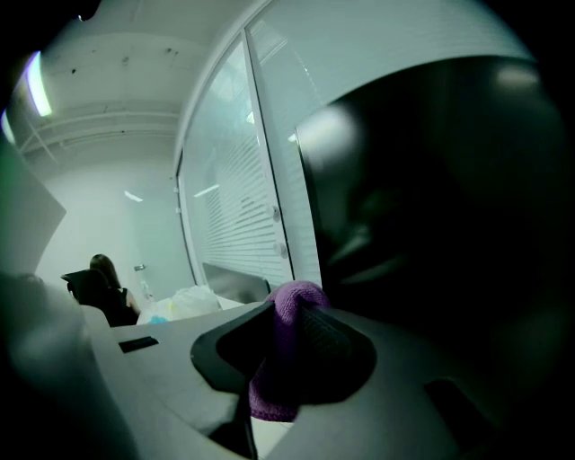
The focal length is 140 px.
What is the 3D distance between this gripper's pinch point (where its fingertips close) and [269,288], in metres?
0.282

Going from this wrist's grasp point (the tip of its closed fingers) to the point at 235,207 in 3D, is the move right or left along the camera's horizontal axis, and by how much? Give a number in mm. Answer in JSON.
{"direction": "left", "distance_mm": 183}

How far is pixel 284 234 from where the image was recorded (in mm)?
322

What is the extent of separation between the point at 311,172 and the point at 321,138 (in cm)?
2.4

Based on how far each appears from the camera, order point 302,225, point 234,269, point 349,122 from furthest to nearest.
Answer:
point 234,269
point 302,225
point 349,122

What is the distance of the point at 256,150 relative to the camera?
13.68 inches

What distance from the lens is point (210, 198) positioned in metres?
0.658

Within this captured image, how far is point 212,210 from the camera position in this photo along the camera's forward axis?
2.170ft

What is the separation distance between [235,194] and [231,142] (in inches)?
8.35

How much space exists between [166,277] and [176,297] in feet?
6.133

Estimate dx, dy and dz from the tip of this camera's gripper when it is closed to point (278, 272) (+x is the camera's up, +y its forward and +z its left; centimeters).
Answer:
(-5.7, 25.1, 1.7)

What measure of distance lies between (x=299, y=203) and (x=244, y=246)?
0.278m

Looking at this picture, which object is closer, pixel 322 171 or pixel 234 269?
pixel 322 171

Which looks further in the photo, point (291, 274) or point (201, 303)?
point (201, 303)

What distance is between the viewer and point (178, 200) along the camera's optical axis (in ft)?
5.740

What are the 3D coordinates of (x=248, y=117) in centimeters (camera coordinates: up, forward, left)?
(37.1, 35.3, 12.7)

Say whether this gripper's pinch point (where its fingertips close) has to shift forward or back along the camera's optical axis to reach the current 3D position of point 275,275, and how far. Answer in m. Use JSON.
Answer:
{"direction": "forward", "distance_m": 0.264}

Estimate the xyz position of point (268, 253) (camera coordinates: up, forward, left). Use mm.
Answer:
(-62, 381, 56)

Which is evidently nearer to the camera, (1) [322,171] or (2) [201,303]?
(1) [322,171]

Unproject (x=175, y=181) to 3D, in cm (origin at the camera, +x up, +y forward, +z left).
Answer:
(81.4, 172.5, 178.1)

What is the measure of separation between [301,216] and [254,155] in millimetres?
232

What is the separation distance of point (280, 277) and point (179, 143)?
2.159m

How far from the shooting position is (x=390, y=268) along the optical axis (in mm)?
63

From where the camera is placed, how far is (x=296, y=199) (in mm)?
298

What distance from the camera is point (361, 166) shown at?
66 millimetres

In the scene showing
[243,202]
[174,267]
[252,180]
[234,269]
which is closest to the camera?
[252,180]

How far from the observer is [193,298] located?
39.7cm
